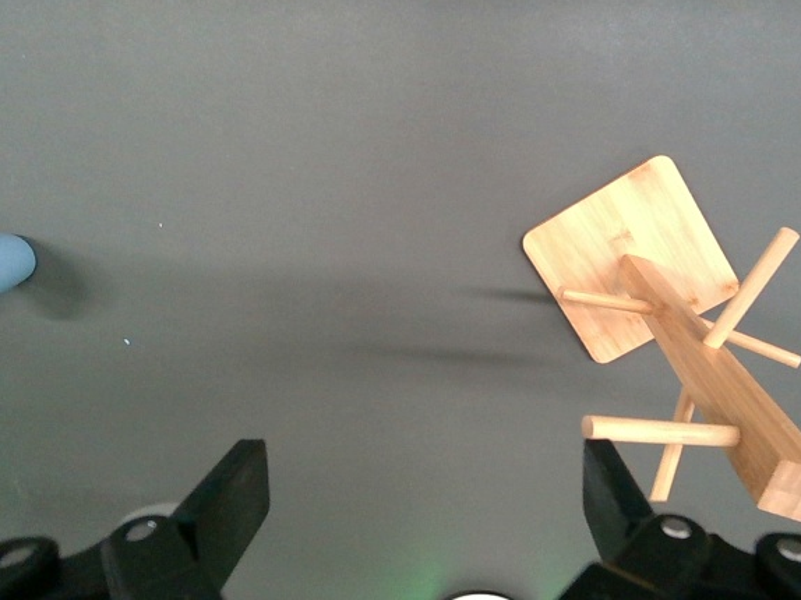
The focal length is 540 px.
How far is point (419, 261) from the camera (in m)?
0.562
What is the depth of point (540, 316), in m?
0.562
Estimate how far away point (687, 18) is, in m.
0.479
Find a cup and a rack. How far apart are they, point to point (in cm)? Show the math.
Cup: pixel (11, 264), depth ~ 57.6 cm
Rack: pixel (670, 302), depth ~ 39.1 cm
Difference in the image plane ~ 63.3 cm
Depth difference = 57.6 - 39.1 = 18.5 cm
Straight-line distance = sqrt(difference in the image plane**2 + depth difference**2) = sqrt(63.3**2 + 18.5**2) = 65.9 cm
